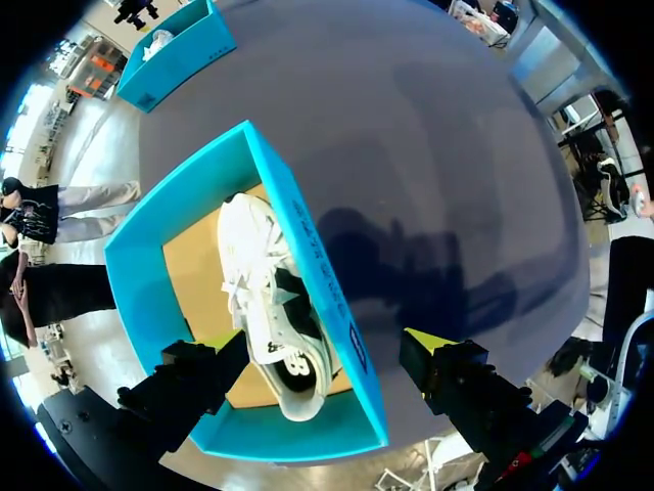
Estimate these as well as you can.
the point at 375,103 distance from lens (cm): 29
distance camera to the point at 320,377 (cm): 22
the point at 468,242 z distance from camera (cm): 28
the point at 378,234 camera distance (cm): 30
